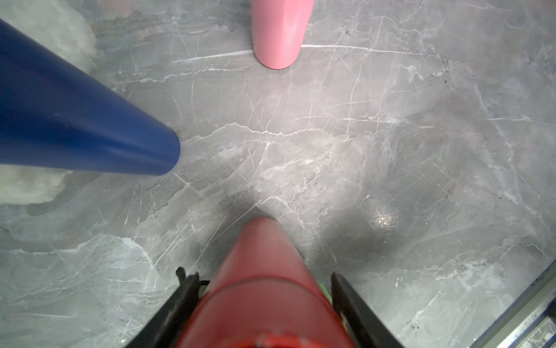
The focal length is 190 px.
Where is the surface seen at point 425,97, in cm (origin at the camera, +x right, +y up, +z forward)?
(21.0, 9.6, 26.0)

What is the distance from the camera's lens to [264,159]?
25.0 cm

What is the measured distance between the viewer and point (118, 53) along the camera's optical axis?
248mm

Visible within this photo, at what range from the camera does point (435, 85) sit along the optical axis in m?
0.26

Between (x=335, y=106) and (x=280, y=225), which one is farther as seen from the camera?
(x=335, y=106)

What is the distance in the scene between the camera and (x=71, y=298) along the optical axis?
0.24 meters

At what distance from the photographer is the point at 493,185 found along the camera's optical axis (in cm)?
25.8

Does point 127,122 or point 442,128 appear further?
point 442,128

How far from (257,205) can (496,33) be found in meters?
0.39

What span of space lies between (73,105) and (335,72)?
10.36 inches

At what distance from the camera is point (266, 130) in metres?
0.25

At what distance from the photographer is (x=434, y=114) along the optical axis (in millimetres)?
259

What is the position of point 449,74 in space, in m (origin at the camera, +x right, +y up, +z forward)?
(0.245, 0.127, 0.262)

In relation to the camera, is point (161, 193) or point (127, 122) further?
point (161, 193)

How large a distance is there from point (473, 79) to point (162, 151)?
408 mm

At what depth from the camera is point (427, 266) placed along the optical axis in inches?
9.94

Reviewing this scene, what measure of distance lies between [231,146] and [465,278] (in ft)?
1.13
